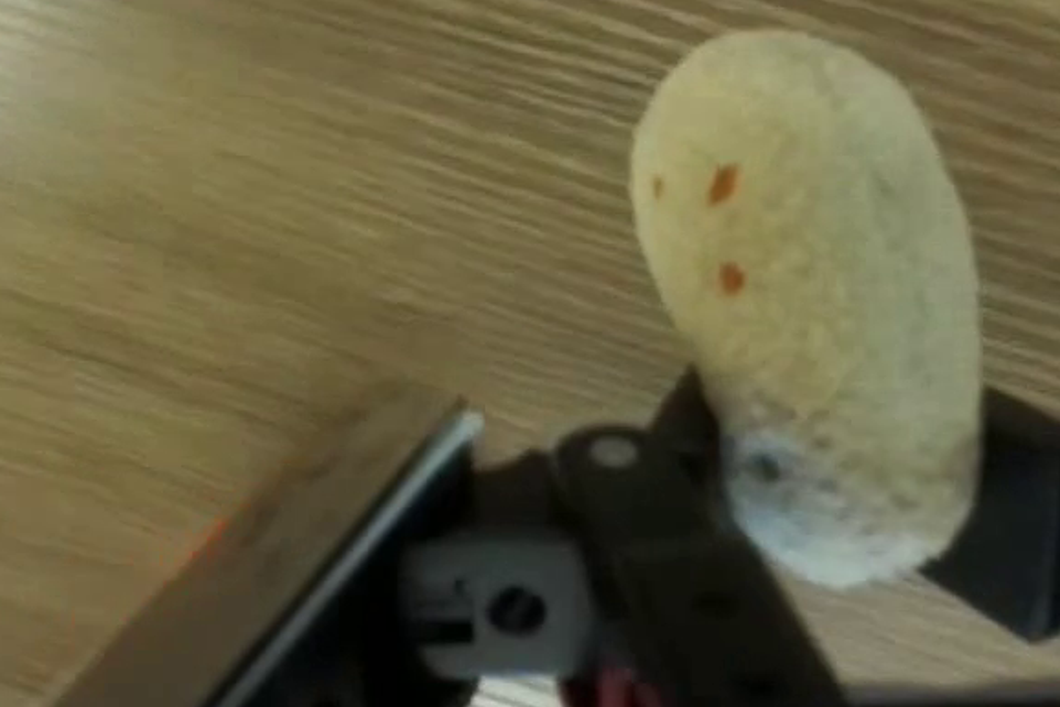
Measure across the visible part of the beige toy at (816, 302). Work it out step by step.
Real span ≈ 3.1 cm
Edge pixels: (689, 346), (971, 250)
Apparent span = √((971 − 689)² + (346 − 250)²) = 298 px
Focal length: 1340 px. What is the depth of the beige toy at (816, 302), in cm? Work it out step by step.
Distance = focal length × real span / apparent span = 1340 × 3.1 / 298 = 13.9 cm
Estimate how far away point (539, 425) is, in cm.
26.3
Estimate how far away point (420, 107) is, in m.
0.250
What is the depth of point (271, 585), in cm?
10.7
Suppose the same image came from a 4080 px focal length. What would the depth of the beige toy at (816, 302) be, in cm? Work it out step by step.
Distance = focal length × real span / apparent span = 4080 × 3.1 / 298 = 42.4 cm
